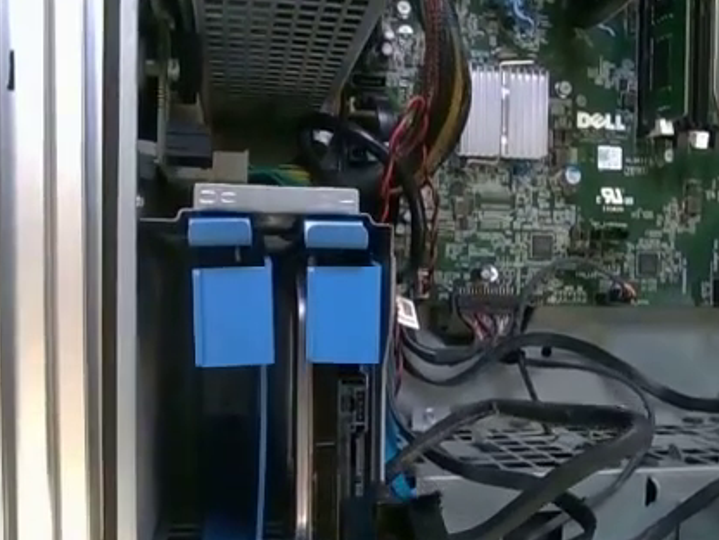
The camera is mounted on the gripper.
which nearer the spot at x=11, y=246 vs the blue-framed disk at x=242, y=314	blue-framed disk at x=242, y=314
